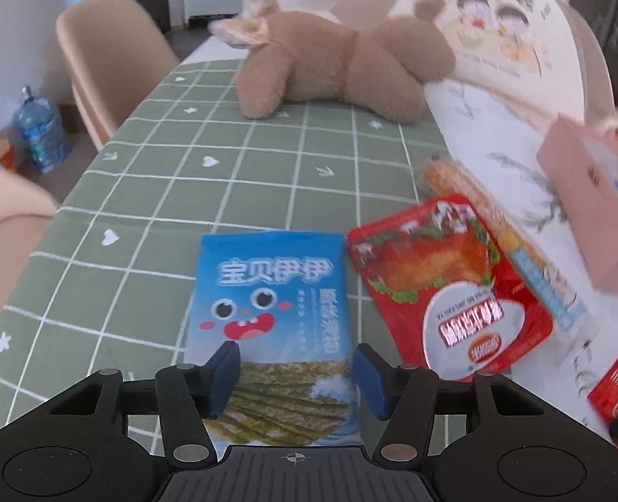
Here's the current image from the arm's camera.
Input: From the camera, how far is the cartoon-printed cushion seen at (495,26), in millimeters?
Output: approx. 404mm
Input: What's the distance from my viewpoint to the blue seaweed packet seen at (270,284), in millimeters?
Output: approx. 196mm
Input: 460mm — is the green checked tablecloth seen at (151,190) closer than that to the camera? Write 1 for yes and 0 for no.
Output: 1
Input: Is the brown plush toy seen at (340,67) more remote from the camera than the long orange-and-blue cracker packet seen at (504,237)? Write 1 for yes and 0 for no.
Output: 1
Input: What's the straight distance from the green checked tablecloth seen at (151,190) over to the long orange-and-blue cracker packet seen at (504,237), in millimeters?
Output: approx. 270mm
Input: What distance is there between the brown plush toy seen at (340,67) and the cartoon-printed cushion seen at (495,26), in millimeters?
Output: approx. 313mm
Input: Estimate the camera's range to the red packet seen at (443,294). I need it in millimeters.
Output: approx. 196mm
